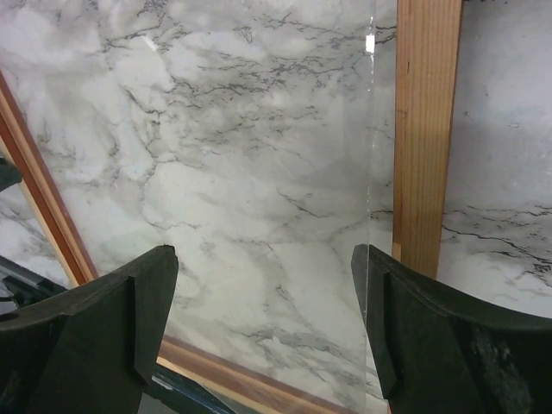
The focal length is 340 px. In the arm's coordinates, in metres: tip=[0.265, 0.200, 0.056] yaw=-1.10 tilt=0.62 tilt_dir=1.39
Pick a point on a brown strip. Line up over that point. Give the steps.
Brown strip: pixel (18, 146)
Where the gripper would land: (305, 212)
Offset right in the picture ≈ -0.258 m
Offset up in the picture ≈ 0.001 m
Picture right, in the arm's axes = (cos(yaw), sin(yaw)) = (cos(-1.10), sin(-1.10)) = (0.454, -0.891)
Picture up, in the arm's axes = (-sin(yaw), cos(yaw)) = (0.891, 0.454)
Move = offset right × picture right + offset up × picture up = -0.258 × (0.454, -0.891) + 0.001 × (0.891, 0.454) = (-0.116, 0.230) m
Target = tip + move = (0.265, 0.200) + (-0.116, 0.230) = (0.149, 0.430) m
Distance to move = √((-0.116)² + 0.230²) = 0.258 m
Already lined up (within 0.02 m)? 0.258 ≥ 0.02, so no
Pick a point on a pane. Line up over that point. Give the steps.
Pane: pixel (198, 127)
Where the gripper would land: (305, 212)
Offset right in the picture ≈ -0.066 m
Offset up in the picture ≈ 0.038 m
Picture right, in the arm's axes = (cos(yaw), sin(yaw)) = (cos(-1.10), sin(-1.10)) = (0.454, -0.891)
Picture up, in the arm's axes = (-sin(yaw), cos(yaw)) = (0.891, 0.454)
Move = offset right × picture right + offset up × picture up = -0.066 × (0.454, -0.891) + 0.038 × (0.891, 0.454) = (0.004, 0.076) m
Target = tip + move = (0.265, 0.200) + (0.004, 0.076) = (0.269, 0.276) m
Distance to move = √(0.004² + 0.076²) = 0.076 m
Already lined up (within 0.02 m)? 0.076 ≥ 0.02, so no
